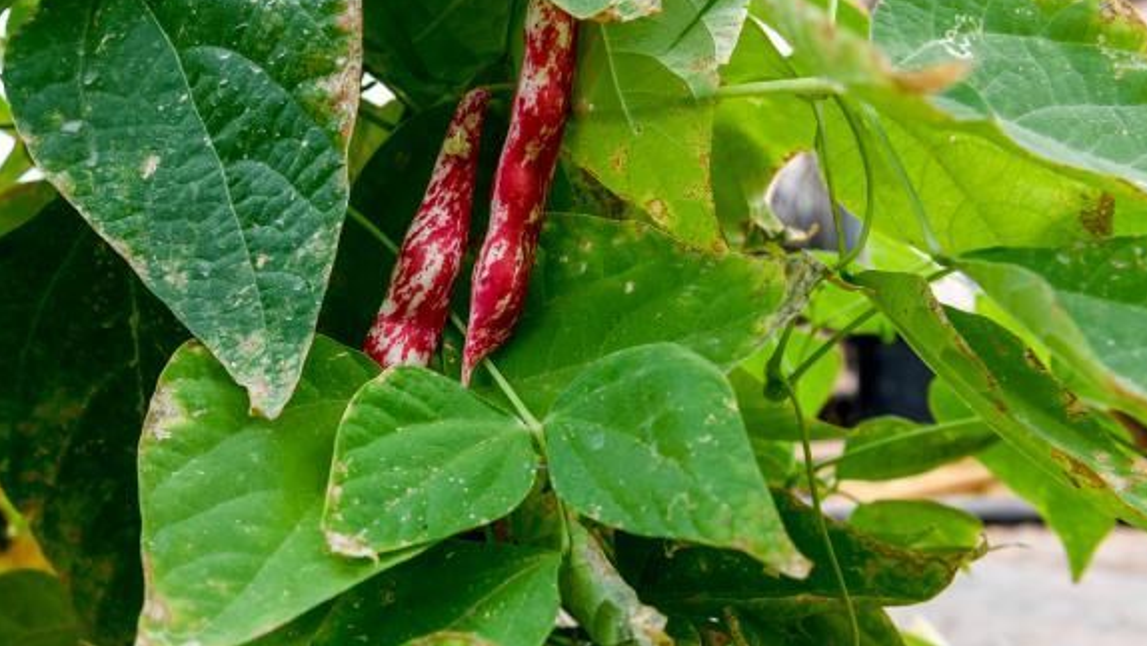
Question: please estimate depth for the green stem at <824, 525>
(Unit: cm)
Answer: That's 57.7 centimeters.

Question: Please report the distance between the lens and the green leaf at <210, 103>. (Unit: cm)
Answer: Looks like 54.9 centimeters.

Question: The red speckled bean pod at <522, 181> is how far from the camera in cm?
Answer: Close to 57.1 centimeters.

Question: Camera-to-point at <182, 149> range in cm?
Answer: 54.3 centimeters, roughly.

